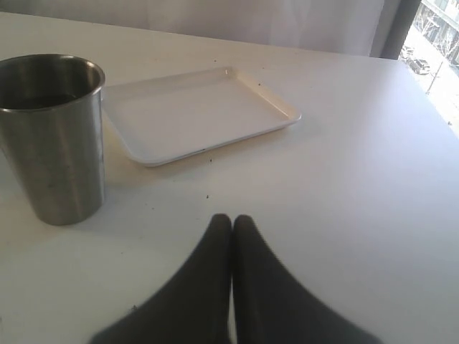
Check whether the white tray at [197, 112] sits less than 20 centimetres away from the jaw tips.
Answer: No.
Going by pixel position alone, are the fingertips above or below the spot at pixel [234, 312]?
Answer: Above.
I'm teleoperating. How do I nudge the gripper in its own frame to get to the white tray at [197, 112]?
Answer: Left by 4.0 centimetres, down by 3.8 centimetres and forward by 37.0 centimetres.
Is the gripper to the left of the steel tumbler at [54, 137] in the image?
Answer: No.
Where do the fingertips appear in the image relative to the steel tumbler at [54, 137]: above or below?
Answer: Below.
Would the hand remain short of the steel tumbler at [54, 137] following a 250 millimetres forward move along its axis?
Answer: No.
